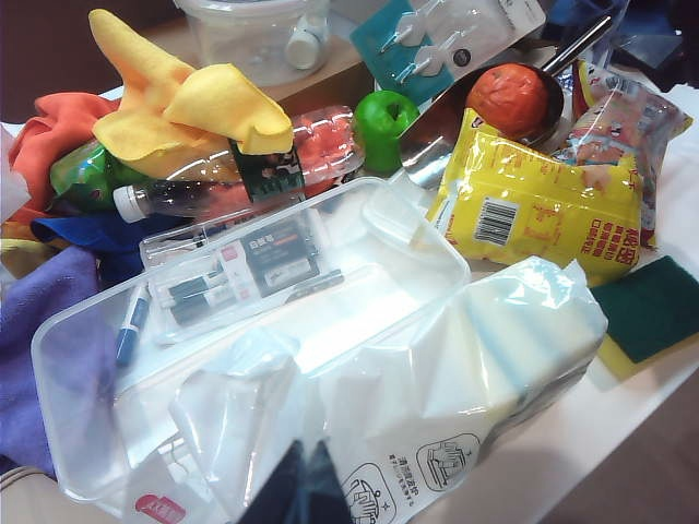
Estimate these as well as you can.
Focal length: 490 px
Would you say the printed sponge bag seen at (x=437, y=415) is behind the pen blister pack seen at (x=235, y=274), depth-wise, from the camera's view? no
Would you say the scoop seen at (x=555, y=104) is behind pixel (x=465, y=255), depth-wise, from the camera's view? yes
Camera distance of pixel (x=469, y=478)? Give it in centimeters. That's 35.5 cm.
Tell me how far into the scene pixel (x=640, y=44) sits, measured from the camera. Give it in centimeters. It's about 49.2 cm away.
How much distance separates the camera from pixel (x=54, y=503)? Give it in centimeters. Approximately 30.9 cm.
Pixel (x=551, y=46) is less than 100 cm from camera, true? yes
